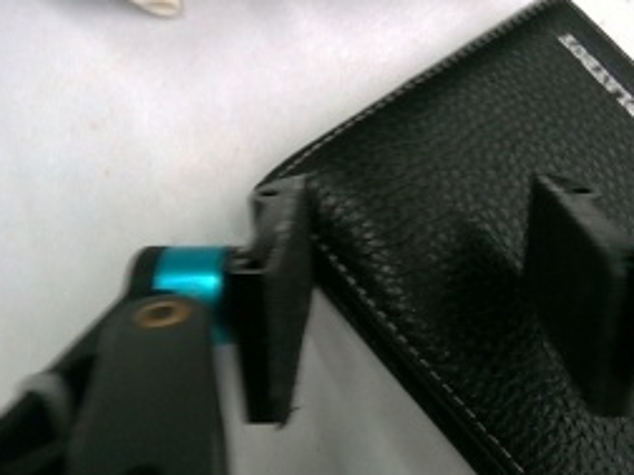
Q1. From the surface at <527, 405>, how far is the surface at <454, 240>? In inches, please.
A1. approx. 1.3 inches

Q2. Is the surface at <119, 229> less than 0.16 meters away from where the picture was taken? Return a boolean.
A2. true

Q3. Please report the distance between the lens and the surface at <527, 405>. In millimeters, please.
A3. approx. 93 millimeters

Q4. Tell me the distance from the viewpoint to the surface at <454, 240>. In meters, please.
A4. approx. 0.103 meters

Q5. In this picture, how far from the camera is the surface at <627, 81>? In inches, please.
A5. approx. 5.2 inches

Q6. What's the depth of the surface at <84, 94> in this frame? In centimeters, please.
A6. approx. 12.3 centimeters

